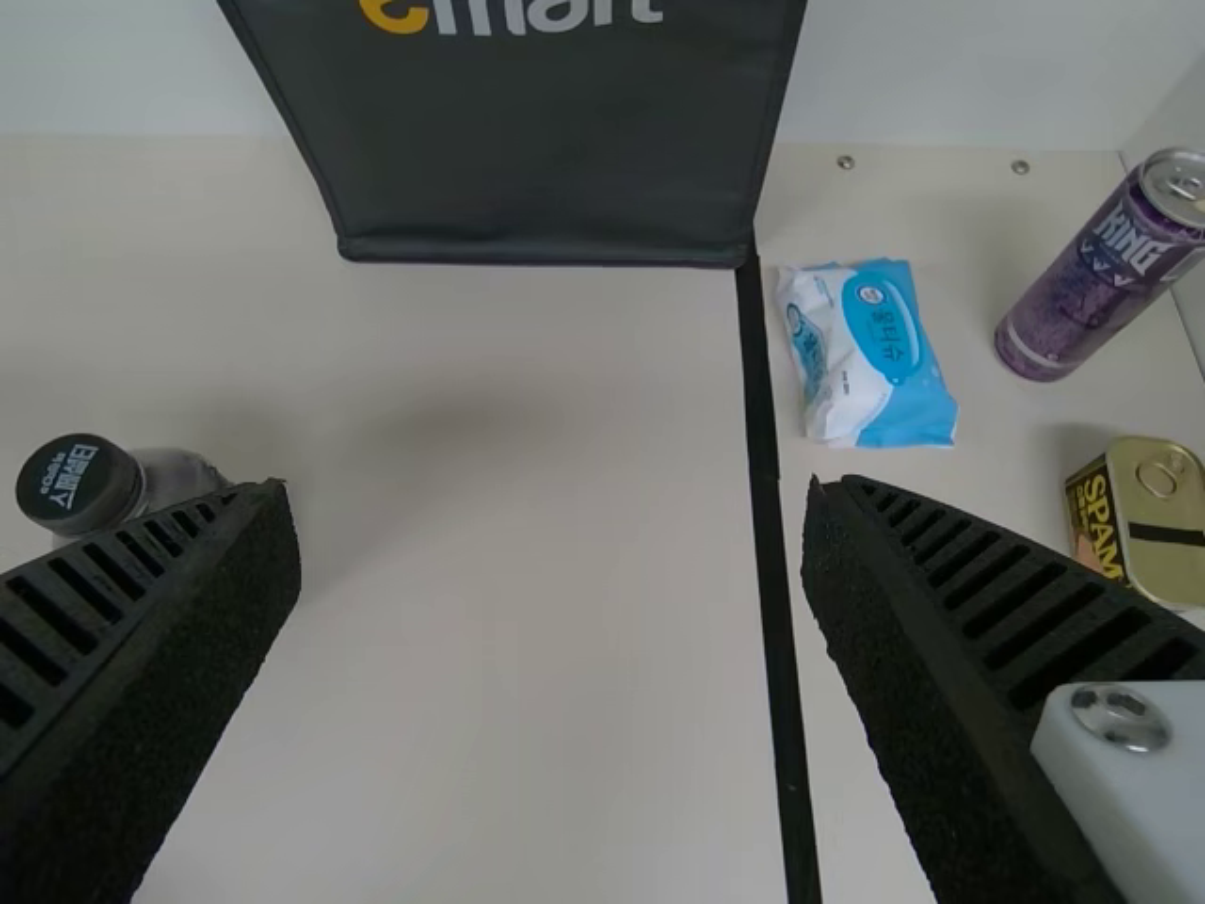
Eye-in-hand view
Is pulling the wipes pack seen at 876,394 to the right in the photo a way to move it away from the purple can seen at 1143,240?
No.
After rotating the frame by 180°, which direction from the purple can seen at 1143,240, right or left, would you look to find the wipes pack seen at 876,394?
Right.
